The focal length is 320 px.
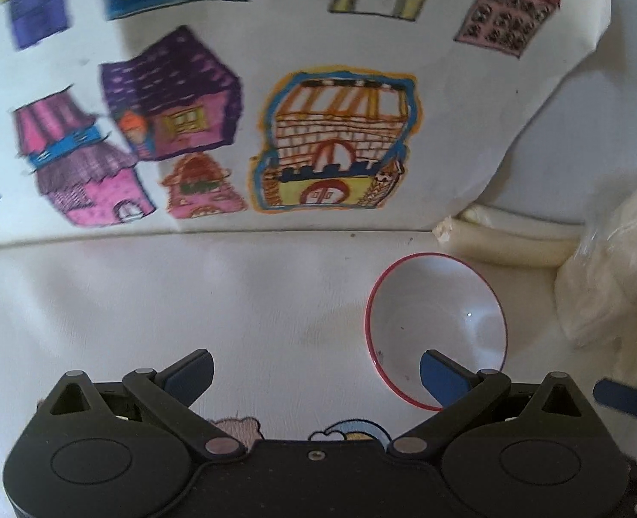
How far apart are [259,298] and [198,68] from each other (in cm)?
13.6

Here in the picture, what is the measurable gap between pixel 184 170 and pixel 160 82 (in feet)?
0.187

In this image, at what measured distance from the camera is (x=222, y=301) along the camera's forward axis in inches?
7.52

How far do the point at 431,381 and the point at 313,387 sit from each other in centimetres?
8.1

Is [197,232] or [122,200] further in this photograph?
[197,232]

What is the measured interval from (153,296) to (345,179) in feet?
0.459

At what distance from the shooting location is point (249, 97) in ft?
0.409

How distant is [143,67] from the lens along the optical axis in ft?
0.321

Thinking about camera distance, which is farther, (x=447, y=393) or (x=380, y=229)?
(x=380, y=229)

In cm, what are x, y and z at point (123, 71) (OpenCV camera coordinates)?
(-7.9, -7.8, 9.6)

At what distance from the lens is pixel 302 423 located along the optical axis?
166 mm

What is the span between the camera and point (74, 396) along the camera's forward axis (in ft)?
0.230

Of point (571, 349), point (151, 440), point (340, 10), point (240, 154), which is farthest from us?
point (571, 349)

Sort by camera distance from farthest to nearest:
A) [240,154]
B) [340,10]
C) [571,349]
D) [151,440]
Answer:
[571,349] > [240,154] > [340,10] > [151,440]

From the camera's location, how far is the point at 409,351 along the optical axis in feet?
0.628

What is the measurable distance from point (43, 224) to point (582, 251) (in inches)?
15.49

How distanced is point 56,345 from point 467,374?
0.241 metres

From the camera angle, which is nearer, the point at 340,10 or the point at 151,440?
the point at 151,440

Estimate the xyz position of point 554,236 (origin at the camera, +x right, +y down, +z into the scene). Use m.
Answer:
(0.203, -0.023, 0.220)

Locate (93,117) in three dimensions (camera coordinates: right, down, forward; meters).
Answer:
(-0.105, -0.068, 0.112)

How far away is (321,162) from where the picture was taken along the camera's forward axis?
166mm

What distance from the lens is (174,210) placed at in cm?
18.7

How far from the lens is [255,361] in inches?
7.03
